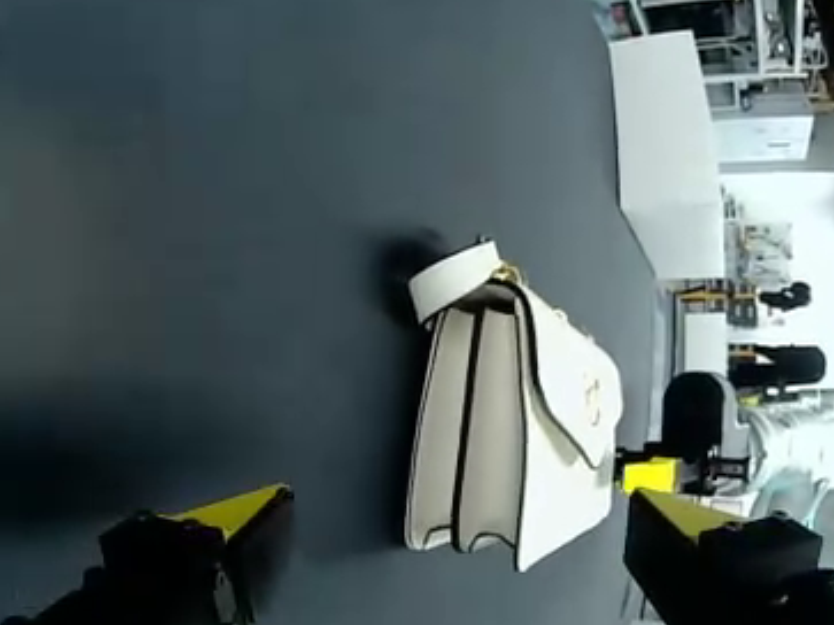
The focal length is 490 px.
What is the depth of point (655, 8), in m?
2.741
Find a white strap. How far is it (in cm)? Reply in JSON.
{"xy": [462, 274], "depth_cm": 21.5}
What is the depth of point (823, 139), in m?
4.093
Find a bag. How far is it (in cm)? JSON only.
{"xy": [522, 391], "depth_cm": 21.4}
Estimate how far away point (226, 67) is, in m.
0.142
